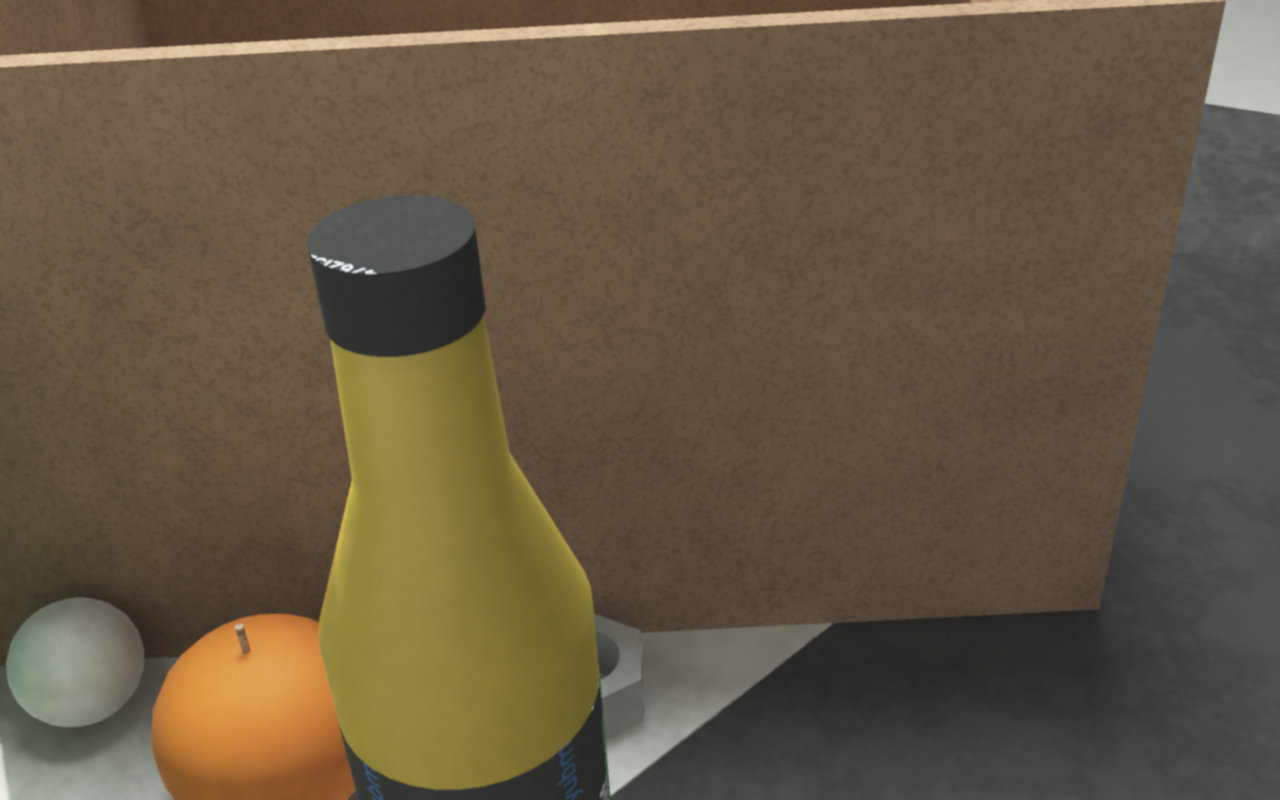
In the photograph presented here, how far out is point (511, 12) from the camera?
2.096 feet

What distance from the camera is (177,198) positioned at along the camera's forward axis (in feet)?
1.224

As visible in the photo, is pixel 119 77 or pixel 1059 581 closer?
pixel 119 77

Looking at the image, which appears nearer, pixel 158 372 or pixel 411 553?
pixel 411 553

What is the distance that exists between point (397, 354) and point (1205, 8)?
244mm

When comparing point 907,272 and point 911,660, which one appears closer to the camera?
point 907,272

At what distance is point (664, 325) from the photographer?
401mm

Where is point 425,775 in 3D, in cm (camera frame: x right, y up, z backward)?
(-4.5, -7.9, -27.7)

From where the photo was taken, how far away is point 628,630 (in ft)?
1.467

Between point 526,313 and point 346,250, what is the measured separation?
0.546 feet

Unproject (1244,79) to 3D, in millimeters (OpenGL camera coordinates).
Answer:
(1175, 623, -2564)

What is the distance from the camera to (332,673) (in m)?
0.276

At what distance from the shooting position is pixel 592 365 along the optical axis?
0.409 m

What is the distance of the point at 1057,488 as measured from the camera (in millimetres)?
442

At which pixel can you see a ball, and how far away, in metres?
[75,662], 0.426 metres

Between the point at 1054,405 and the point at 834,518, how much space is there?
8.1 centimetres

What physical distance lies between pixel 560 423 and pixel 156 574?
0.503 feet

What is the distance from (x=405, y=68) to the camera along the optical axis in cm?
35.3
